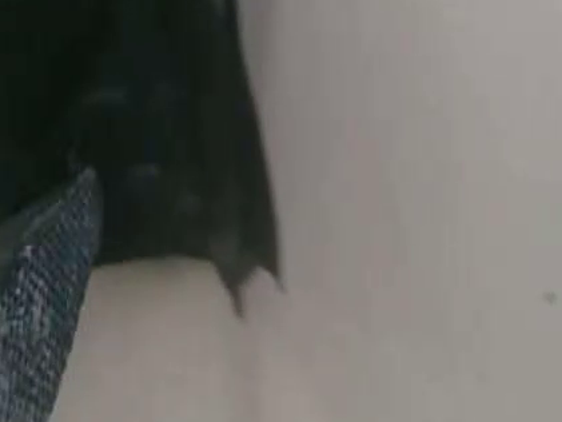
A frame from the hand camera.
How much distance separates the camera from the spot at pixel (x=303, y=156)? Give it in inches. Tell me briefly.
The range from the camera to the spot at pixel (x=303, y=156) is 18.2 inches.

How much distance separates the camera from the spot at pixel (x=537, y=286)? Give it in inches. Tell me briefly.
The range from the camera to the spot at pixel (x=537, y=286) is 18.5 inches.

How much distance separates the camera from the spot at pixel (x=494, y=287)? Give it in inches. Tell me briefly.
The range from the camera to the spot at pixel (x=494, y=287) is 18.6 inches.

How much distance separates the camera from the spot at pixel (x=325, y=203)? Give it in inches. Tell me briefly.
The range from the camera to the spot at pixel (x=325, y=203) is 18.5 inches.

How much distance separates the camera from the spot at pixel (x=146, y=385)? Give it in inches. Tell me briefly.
The range from the camera to the spot at pixel (x=146, y=385) is 20.8 inches.

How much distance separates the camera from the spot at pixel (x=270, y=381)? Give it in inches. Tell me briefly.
The range from the camera to the spot at pixel (x=270, y=381) is 20.3 inches.

